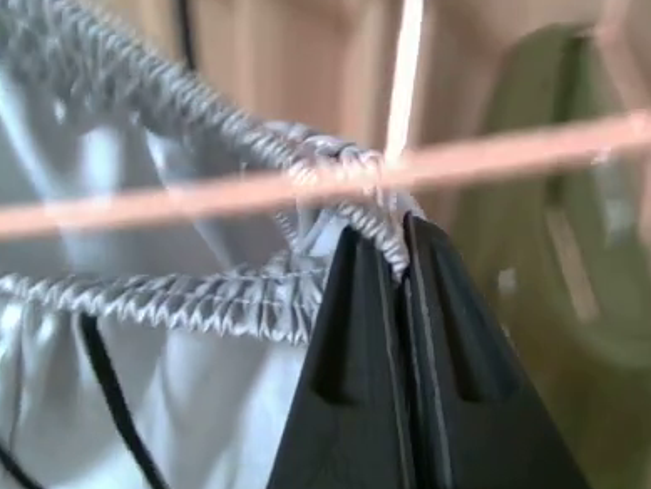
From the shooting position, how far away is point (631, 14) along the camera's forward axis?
46.3 centimetres

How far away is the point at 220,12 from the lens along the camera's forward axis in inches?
27.31

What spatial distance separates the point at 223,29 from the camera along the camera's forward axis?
70.6 centimetres

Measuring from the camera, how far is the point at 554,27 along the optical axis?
506 mm

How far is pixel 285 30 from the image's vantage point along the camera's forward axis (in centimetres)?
62.8

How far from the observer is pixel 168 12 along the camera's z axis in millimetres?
696
